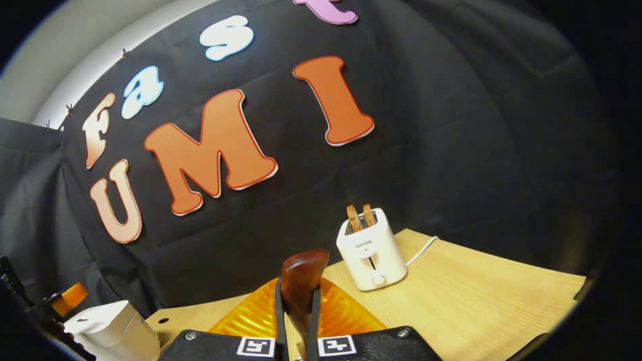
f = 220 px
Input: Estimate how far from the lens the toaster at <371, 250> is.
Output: 40.0 centimetres.
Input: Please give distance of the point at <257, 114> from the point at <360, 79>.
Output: 32.5 centimetres.
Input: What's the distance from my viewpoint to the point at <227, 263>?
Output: 56.5 centimetres.
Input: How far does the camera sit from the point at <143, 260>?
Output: 52.5 centimetres.
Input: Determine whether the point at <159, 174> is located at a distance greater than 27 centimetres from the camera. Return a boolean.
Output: True
